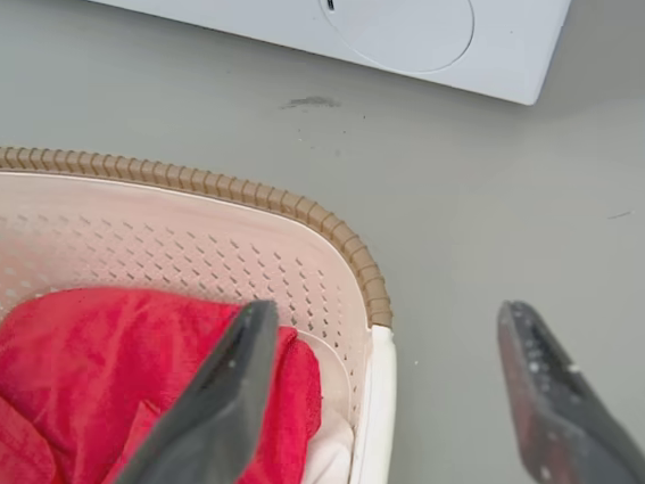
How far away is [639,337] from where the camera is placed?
379mm

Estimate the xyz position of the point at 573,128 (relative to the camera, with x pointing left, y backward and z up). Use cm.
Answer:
(-21.1, -46.3, 9.6)

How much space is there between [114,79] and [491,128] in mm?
335

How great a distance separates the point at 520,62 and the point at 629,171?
5.24 inches

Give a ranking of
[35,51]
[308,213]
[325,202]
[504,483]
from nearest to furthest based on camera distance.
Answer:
1. [308,213]
2. [504,483]
3. [325,202]
4. [35,51]

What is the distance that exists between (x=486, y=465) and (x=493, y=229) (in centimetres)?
17.6

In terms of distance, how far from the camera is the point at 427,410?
373mm

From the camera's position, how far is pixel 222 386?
9.7 cm

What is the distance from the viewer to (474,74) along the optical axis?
431 millimetres

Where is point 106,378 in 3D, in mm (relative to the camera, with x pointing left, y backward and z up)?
(129, -345, -82)

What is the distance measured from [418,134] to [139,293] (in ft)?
0.832

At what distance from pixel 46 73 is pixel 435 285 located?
39.9 cm

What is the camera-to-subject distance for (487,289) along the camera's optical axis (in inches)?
16.00

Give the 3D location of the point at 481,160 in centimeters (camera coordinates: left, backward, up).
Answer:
(-13.1, -45.7, 6.8)

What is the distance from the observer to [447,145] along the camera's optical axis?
46.6cm

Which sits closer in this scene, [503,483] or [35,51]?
[503,483]

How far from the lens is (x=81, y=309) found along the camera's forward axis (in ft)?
1.224

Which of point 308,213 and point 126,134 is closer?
point 308,213

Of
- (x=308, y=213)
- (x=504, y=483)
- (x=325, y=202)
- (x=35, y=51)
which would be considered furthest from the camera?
(x=35, y=51)

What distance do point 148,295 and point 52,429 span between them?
0.315 feet

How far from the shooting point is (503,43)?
39.5 centimetres

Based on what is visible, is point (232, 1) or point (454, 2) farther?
point (232, 1)

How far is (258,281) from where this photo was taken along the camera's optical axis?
330mm
